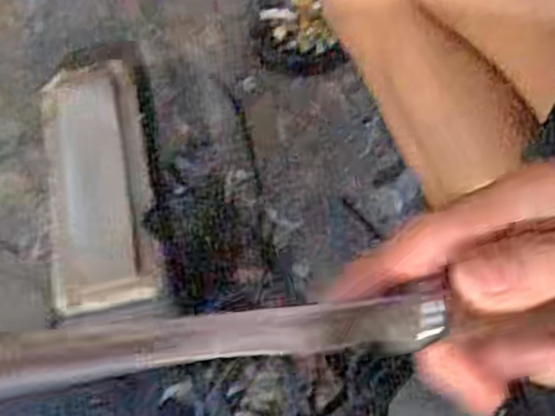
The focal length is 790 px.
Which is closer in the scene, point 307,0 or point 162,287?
point 162,287

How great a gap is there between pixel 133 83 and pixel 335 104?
0.630 ft

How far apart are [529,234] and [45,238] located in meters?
0.53

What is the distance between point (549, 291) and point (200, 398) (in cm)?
43.3

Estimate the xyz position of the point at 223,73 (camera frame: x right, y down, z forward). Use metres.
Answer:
(-0.053, -0.131, 0.760)

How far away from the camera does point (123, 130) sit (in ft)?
2.35

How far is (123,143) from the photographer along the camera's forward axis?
2.341 ft

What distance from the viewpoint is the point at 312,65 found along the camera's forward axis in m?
0.75

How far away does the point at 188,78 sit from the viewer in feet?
2.47

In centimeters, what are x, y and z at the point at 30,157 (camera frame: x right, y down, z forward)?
(-22.9, -4.7, 72.9)

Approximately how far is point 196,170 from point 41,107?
0.16 m

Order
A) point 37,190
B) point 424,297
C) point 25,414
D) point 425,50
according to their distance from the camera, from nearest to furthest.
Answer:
point 424,297, point 425,50, point 25,414, point 37,190

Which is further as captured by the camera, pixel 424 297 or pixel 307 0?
pixel 307 0

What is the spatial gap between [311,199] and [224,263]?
10.1 centimetres

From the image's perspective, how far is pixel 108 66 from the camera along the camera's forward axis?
2.420 feet

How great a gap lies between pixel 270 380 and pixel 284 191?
0.553 feet

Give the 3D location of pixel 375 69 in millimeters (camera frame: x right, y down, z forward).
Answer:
(62, -87, 490)

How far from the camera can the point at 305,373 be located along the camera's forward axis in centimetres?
63.6

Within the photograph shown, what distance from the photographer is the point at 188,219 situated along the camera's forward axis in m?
0.69

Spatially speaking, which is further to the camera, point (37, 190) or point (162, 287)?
point (37, 190)

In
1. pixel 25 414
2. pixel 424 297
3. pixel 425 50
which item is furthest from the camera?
pixel 25 414

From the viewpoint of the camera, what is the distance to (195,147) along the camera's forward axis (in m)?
0.72

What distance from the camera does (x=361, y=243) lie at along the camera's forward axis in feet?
2.24
